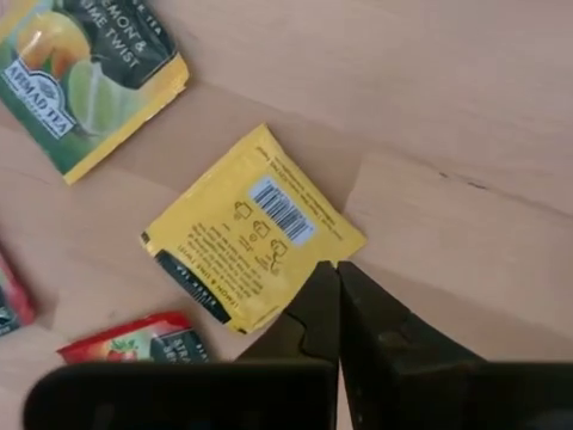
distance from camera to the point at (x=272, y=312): 171 millimetres
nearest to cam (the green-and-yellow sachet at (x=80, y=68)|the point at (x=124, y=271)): The green-and-yellow sachet at (x=80, y=68)
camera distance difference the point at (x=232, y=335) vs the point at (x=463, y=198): 35 millimetres
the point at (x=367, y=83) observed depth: 142 millimetres
